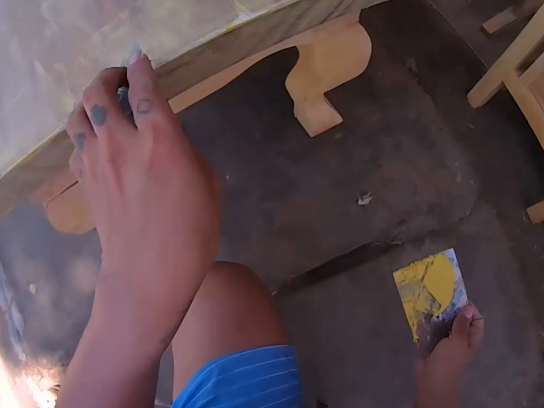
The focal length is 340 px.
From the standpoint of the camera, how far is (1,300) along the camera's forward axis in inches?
26.41

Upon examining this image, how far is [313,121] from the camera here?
2.154ft

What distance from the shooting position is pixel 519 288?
0.65 m

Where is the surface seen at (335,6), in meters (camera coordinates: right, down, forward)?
(0.064, -0.187, 0.281)

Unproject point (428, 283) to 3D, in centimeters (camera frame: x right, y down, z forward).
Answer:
(18.6, 9.0, 36.6)

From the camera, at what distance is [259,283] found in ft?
1.41

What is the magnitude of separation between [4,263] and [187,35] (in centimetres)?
83.7

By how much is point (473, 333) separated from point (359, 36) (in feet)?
1.34

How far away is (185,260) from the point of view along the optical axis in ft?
0.55

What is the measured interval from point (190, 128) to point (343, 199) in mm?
356

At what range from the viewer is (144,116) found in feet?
0.53

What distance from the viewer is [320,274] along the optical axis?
26.90 inches

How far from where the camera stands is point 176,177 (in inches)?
6.33

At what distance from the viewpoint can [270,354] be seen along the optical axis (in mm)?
378

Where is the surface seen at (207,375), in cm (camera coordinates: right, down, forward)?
(-7.3, 20.1, 36.0)
